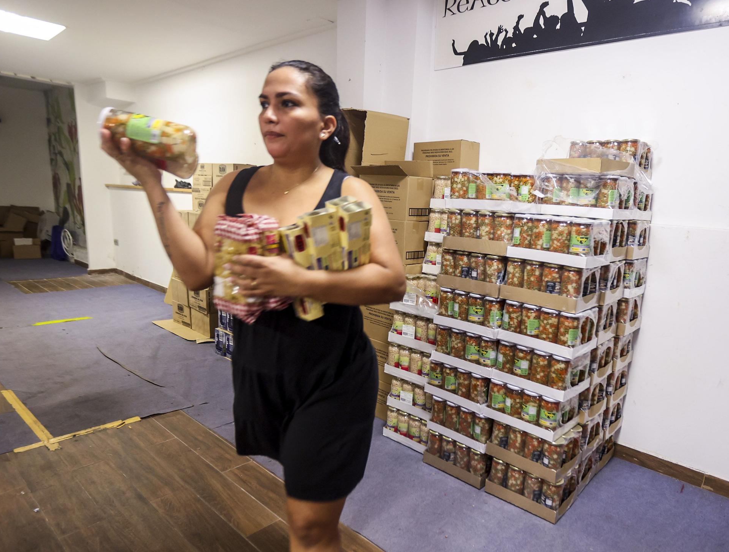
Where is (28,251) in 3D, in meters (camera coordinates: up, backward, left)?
(0.43, -7.75, 5.79)

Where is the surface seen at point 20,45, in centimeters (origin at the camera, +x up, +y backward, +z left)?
(221, -429, 329)

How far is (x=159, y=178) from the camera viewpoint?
1004 mm

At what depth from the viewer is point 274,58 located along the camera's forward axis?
3960mm

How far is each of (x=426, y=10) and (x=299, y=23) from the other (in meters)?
1.11

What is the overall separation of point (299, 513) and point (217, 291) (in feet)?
1.77

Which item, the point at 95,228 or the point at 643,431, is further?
the point at 95,228

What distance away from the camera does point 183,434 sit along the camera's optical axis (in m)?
2.44

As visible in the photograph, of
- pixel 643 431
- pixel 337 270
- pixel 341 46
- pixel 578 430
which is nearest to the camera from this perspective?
pixel 337 270

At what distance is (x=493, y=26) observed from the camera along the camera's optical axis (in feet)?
8.63

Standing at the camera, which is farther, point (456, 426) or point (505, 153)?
point (505, 153)

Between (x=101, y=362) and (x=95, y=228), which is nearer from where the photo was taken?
(x=101, y=362)

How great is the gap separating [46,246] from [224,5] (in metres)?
7.07

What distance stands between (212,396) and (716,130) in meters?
3.07

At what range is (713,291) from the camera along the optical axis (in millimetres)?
2091

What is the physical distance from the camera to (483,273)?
2.08 m

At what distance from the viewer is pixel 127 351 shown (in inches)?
142

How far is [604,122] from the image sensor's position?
2.30 m

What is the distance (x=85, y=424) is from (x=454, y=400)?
2014 mm

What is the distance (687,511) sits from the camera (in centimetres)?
200

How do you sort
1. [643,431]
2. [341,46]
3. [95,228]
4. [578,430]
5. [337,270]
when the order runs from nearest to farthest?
[337,270], [578,430], [643,431], [341,46], [95,228]

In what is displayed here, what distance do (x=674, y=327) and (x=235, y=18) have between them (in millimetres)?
3540

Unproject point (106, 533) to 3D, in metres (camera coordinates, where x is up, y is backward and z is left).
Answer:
(-0.98, -1.71, 0.98)
